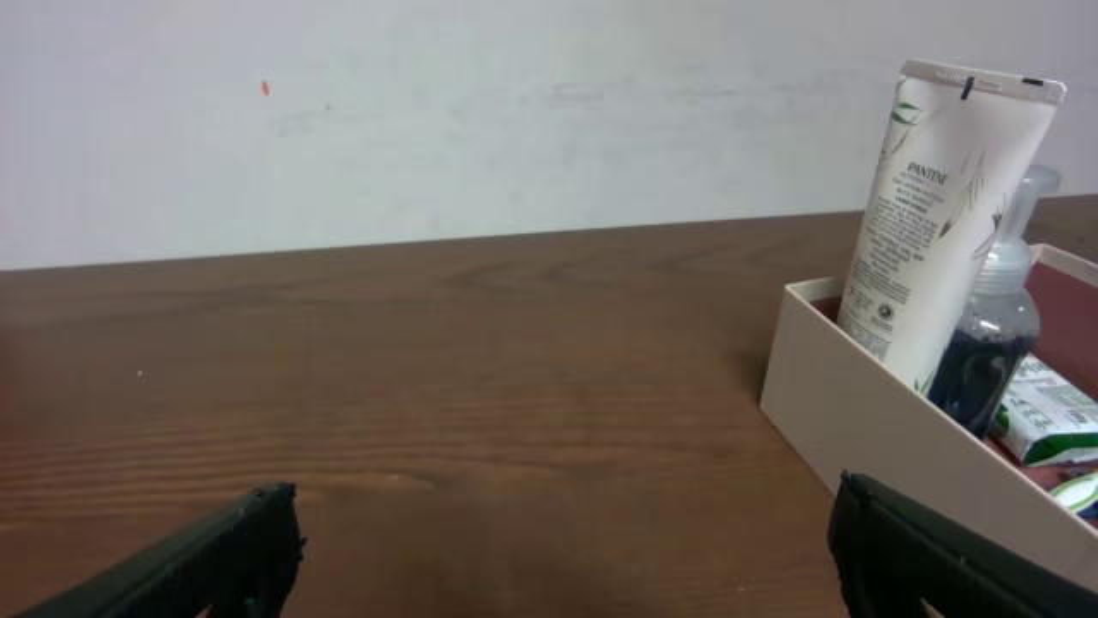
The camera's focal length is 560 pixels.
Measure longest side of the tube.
12.6 cm
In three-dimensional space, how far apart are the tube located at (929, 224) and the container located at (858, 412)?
9.4 cm
